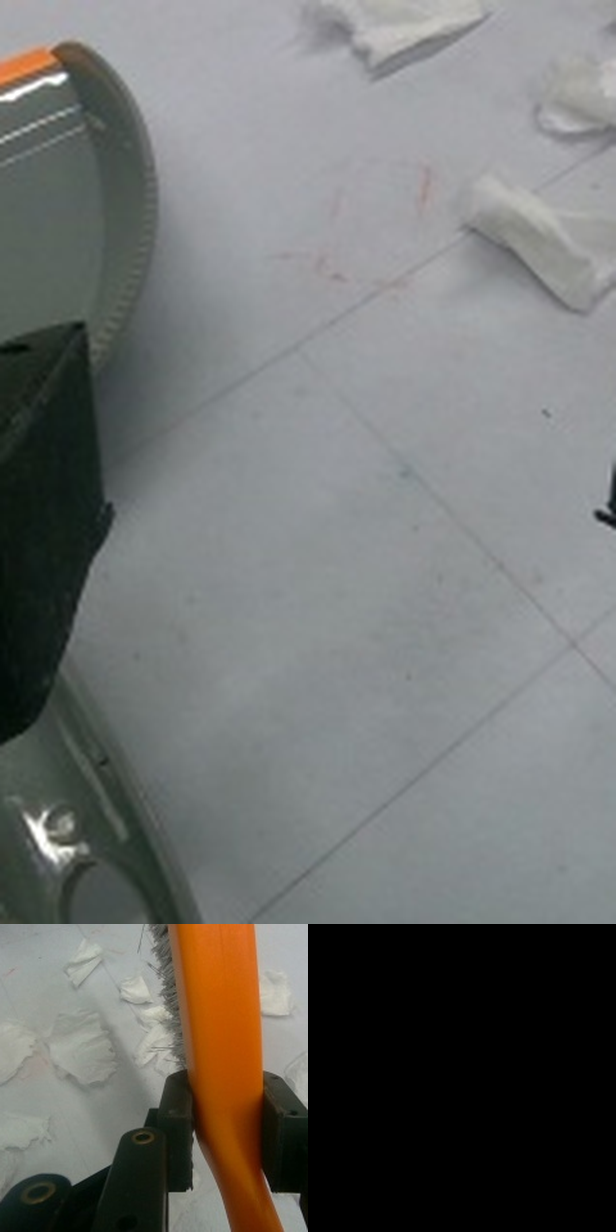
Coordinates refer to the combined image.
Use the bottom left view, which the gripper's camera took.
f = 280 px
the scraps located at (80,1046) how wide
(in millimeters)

Around 48 millimeters.

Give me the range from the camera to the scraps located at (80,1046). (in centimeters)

Around 23.0 centimeters.

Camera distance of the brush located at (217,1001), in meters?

Around 0.079 meters.

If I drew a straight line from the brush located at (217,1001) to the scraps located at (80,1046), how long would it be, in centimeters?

Around 18.2 centimeters.

